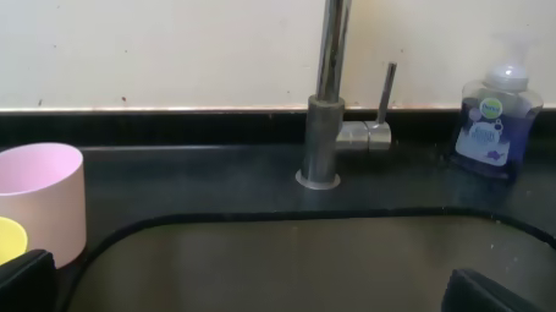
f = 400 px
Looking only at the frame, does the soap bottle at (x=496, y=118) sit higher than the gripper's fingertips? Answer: yes
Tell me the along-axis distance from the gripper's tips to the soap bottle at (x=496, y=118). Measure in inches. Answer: 12.1
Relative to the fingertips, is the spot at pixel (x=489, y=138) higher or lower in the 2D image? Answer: higher
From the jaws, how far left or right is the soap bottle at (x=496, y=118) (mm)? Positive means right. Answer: 235
